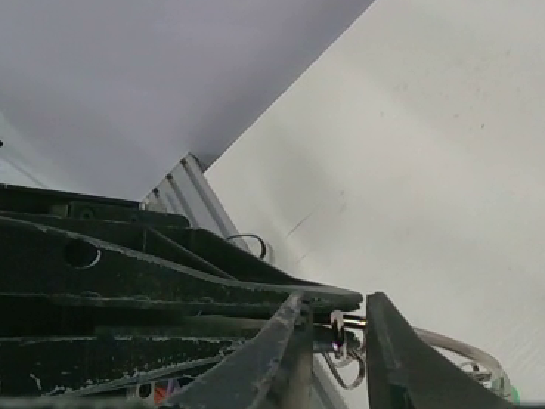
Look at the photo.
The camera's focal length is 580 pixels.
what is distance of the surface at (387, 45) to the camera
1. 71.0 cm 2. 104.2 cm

1

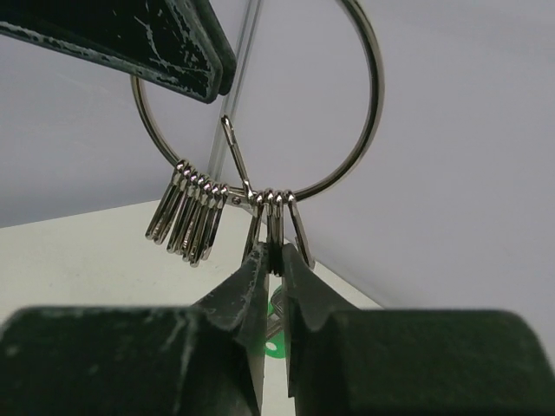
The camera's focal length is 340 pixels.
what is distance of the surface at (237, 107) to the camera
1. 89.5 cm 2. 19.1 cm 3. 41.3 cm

1

